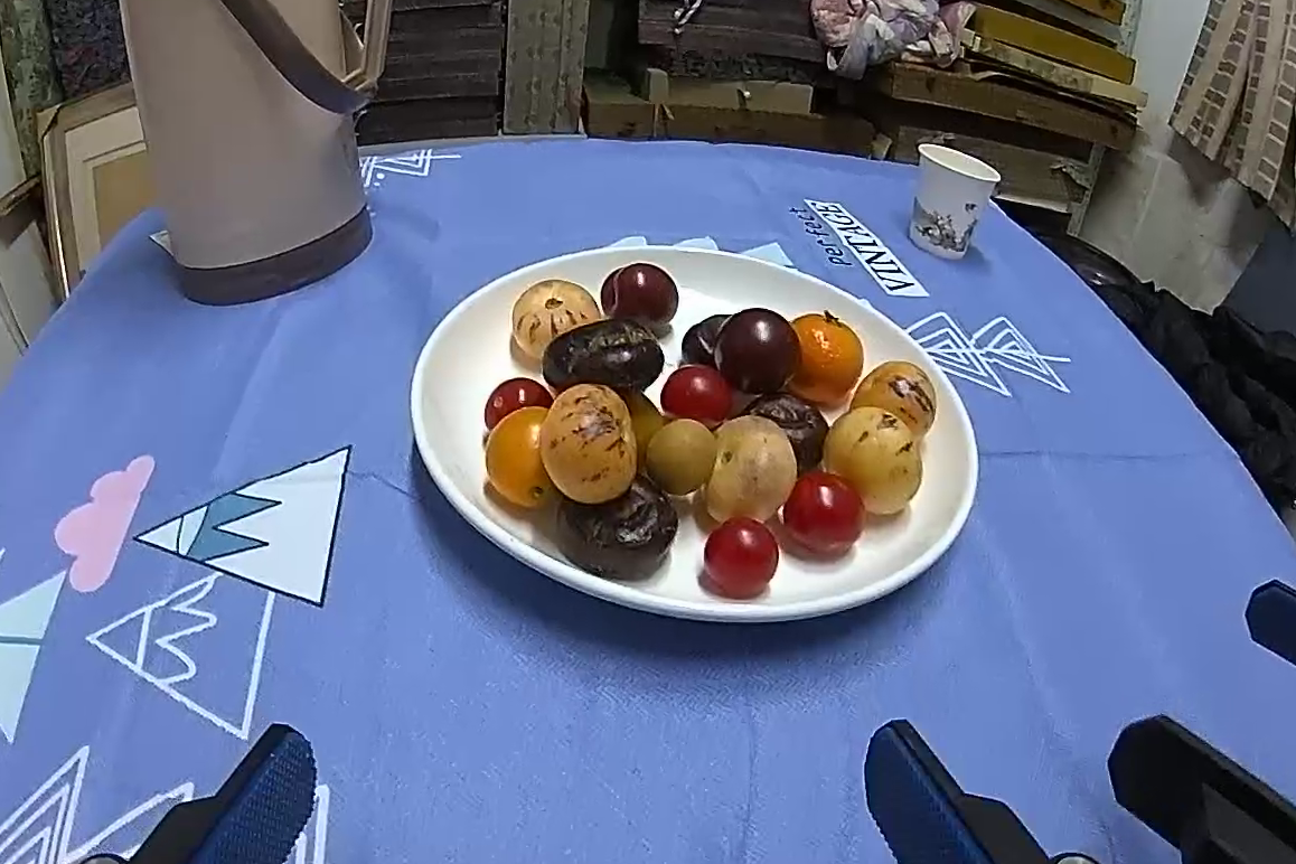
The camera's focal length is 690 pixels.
If a sensor reports each object's distance from the lens in meters, which reading would be lower, the dark purple fruit at 759,346 or the white paper cup? The dark purple fruit.
In a depth map from this camera where larger values mean farther, would the white paper cup have a smaller value than the beige thermos jug? No.
Tap the white paper cup on its left side, camera view. Does the white paper cup end up farther or closer, relative to the beige thermos jug? Farther.
With left and right reversed by mistake, which of the white paper cup or the beige thermos jug would be picked as 'the one on the left'? The white paper cup.
